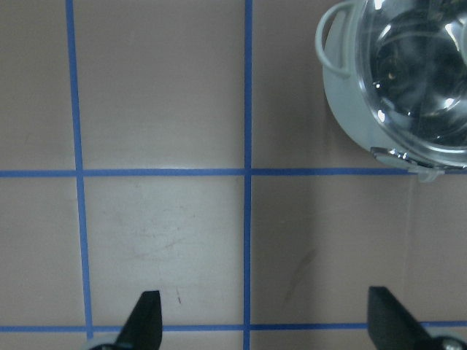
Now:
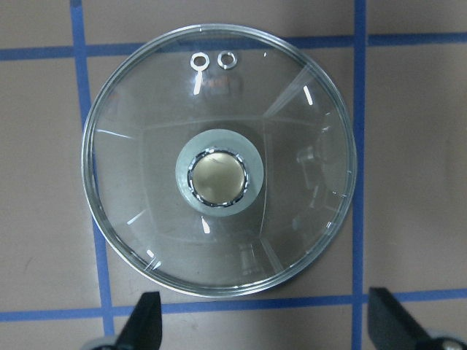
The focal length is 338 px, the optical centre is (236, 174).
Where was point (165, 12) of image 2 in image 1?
out of view
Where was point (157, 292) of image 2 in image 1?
on the gripper
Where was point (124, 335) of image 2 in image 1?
on the gripper
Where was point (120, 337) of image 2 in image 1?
on the gripper
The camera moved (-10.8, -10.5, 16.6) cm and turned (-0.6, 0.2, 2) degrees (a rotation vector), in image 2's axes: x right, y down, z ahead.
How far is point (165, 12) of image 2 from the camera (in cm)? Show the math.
In image 1: out of view, so can't triangulate
Depth by eye ≈ 28.1 cm
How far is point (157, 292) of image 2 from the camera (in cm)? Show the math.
In image 1: it moves with the camera, so can't triangulate
Depth by eye ≈ 14.4 cm
